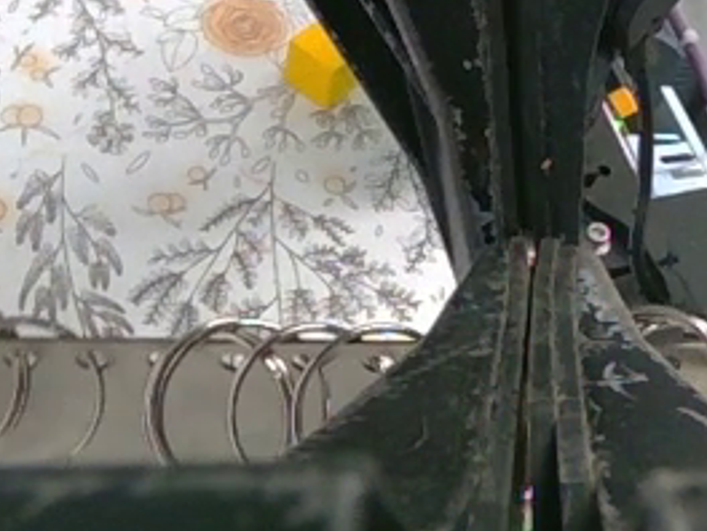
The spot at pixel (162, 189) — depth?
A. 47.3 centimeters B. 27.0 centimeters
A
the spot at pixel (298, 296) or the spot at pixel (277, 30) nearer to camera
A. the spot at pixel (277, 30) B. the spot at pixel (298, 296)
B
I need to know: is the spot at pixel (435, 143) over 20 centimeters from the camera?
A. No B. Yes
A
